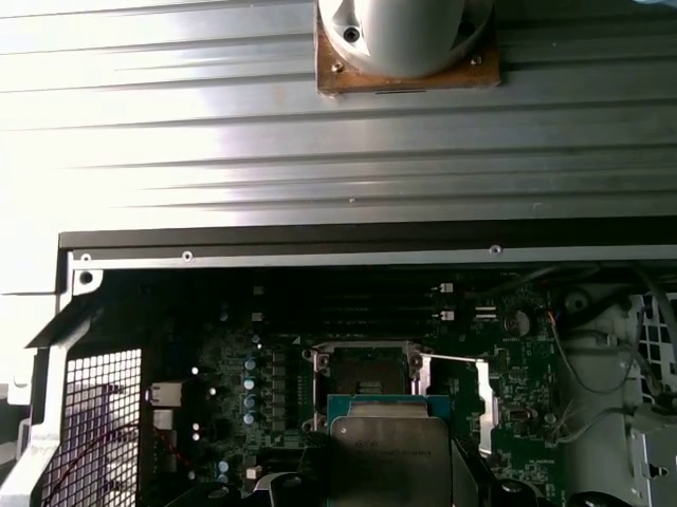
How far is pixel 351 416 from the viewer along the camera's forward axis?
0.14m

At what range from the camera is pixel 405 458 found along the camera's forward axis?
0.444 ft

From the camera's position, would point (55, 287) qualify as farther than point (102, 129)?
No

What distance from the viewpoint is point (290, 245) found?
0.19 meters

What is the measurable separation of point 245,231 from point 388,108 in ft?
0.77

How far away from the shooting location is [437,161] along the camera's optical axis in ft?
1.19

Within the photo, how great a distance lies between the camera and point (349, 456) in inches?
5.40

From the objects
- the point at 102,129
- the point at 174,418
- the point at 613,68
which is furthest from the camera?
the point at 102,129

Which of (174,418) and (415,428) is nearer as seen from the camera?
(415,428)

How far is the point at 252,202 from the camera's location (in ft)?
1.22

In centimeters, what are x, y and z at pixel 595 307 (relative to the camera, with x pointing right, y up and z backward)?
(20.3, -3.9, -32.9)

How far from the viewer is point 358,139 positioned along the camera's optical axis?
1.210 ft

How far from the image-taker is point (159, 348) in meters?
0.32

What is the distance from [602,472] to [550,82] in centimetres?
32.1

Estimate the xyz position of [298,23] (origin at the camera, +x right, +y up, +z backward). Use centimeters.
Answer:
(-3.8, 22.0, -38.7)

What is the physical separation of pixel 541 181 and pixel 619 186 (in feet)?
0.21

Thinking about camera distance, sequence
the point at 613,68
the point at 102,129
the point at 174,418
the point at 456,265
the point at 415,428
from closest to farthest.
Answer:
the point at 415,428 → the point at 456,265 → the point at 174,418 → the point at 613,68 → the point at 102,129

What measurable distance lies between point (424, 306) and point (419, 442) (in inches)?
7.62

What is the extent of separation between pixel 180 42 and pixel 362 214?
0.800 feet

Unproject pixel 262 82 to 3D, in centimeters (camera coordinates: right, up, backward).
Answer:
(-7.0, 16.2, -38.3)

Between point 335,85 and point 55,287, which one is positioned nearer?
point 55,287

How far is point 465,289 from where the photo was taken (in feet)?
1.07

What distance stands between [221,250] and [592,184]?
316 millimetres
